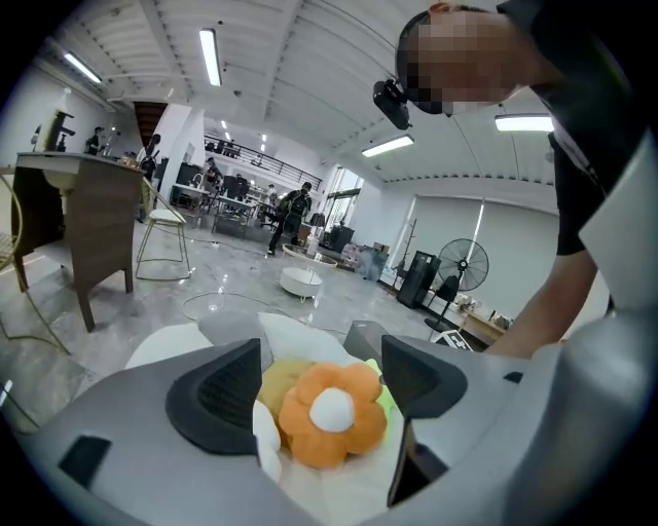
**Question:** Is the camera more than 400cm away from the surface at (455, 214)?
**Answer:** No.

